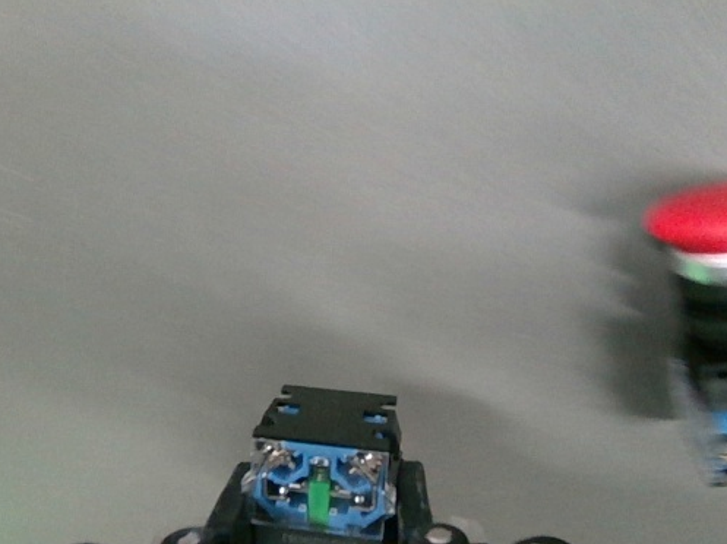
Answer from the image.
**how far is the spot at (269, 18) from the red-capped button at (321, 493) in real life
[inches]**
5.3 in

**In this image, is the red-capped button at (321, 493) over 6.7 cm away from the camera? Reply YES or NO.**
YES

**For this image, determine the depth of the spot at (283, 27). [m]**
0.173 m

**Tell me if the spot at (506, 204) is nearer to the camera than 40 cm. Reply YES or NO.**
YES

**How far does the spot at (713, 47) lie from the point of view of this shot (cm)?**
14.9 cm

